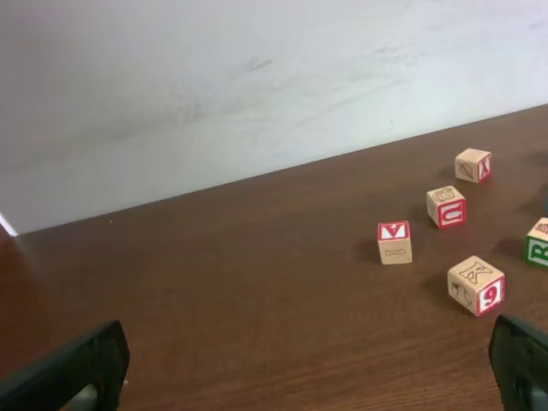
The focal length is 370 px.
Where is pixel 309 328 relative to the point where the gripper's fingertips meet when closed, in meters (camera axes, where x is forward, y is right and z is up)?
(0.225, 0.023, -0.073)

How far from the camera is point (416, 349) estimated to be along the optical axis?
0.269 meters

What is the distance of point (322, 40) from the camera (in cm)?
54.3

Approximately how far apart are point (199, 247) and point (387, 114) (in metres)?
0.359

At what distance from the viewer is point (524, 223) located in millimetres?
347

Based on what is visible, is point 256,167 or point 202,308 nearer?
point 202,308

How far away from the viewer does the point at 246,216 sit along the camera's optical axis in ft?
1.743

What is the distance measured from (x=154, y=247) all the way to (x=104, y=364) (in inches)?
18.19

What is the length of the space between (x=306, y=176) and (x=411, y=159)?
16.2 centimetres

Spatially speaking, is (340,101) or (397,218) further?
(340,101)

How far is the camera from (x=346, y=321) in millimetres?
314

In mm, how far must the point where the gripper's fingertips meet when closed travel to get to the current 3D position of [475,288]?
224

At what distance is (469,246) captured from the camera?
1.126 feet

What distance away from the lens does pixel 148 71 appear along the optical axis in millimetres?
577

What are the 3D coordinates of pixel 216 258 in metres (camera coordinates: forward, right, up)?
(0.460, -0.069, -0.065)

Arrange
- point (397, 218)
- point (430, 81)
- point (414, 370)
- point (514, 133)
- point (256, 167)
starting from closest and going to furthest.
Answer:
point (414, 370) → point (397, 218) → point (514, 133) → point (430, 81) → point (256, 167)

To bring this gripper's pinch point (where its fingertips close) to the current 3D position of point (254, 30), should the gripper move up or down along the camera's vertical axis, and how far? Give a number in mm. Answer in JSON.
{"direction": "up", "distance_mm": 288}

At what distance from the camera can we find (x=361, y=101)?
58.1cm

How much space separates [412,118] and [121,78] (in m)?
0.460

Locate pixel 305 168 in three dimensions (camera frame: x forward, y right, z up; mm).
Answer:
(614, 53, 61)

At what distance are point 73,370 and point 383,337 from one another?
0.836 ft

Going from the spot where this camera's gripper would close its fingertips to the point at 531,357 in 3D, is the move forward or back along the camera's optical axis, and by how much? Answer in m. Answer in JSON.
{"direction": "back", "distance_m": 0.022}

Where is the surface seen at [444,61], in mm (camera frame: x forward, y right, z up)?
(546, 263, 223)

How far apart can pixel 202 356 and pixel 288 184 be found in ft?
1.022

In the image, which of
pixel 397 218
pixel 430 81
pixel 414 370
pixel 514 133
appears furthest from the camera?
pixel 430 81

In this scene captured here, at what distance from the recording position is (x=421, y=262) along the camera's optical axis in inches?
13.59

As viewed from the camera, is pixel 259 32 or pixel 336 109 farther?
pixel 336 109
